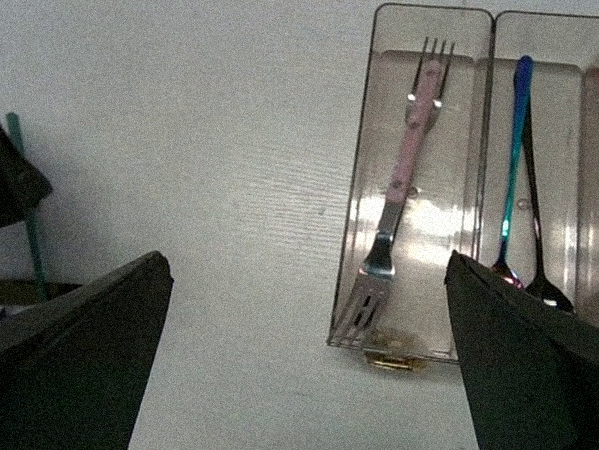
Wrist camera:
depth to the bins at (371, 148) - 38.0 centimeters
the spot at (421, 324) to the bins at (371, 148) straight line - 13.2 centimeters
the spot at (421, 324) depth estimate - 35.0 centimeters
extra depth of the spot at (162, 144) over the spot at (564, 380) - 33.3 centimeters
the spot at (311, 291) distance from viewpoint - 36.9 centimeters
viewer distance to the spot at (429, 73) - 36.3 centimeters
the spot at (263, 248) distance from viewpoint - 38.0 centimeters
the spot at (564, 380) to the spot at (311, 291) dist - 29.5 centimeters
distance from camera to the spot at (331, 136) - 38.8 centimeters
